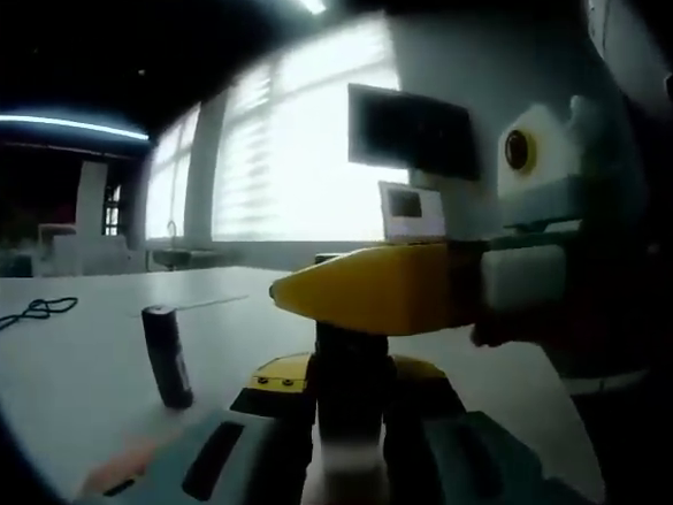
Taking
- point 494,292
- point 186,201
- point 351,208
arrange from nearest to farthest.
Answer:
1. point 494,292
2. point 351,208
3. point 186,201

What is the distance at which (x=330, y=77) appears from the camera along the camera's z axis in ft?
4.724

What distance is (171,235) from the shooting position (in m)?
2.574

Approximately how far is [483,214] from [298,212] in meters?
1.108

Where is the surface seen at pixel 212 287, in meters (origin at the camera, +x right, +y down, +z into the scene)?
(-0.365, 0.102, 0.646)

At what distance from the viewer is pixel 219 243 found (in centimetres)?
202.2

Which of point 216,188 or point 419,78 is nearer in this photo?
point 419,78

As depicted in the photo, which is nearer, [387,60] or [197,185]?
[387,60]

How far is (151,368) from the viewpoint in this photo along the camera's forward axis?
0.185 metres

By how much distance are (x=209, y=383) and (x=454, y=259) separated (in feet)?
0.764

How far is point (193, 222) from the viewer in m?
2.276

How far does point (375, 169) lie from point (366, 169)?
0.057 meters

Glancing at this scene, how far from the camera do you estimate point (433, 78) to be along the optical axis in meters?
1.065

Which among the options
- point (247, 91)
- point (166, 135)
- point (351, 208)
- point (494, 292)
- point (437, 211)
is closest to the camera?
point (494, 292)

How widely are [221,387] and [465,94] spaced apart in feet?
4.897

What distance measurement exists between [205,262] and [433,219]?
154.5 cm

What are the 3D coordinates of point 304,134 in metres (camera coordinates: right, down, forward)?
(-0.225, -0.825, 1.550)

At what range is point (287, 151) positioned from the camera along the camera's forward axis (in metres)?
1.624

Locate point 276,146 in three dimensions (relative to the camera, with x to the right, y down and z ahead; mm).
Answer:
(-451, -796, 1679)

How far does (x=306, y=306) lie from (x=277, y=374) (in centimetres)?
3.6

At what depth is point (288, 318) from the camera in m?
0.417

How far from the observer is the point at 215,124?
2.156 meters

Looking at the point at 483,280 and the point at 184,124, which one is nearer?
the point at 483,280
